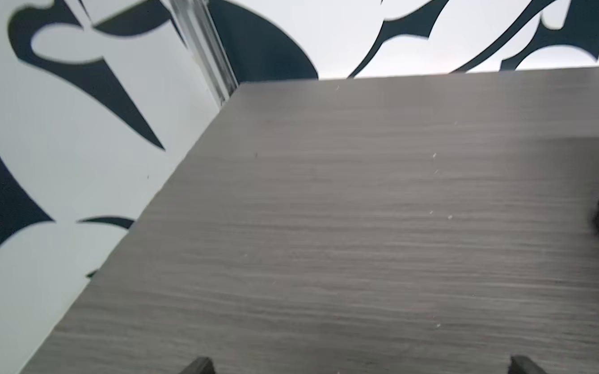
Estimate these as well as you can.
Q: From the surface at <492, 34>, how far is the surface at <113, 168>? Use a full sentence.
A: In the real scene, the surface at <492, 34> and the surface at <113, 168> are separated by 48.9 cm, point to point.
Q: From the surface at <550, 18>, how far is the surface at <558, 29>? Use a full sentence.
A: In the real scene, the surface at <550, 18> and the surface at <558, 29> are separated by 1.8 cm, point to point.
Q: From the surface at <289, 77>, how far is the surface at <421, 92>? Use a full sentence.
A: In the real scene, the surface at <289, 77> and the surface at <421, 92> are separated by 22.9 cm, point to point.
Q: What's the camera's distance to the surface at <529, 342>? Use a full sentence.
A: Along the camera's viewing axis, the surface at <529, 342> is 14.6 cm out.
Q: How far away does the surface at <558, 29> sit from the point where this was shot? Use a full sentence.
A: In camera coordinates, the surface at <558, 29> has a depth of 33.5 cm.
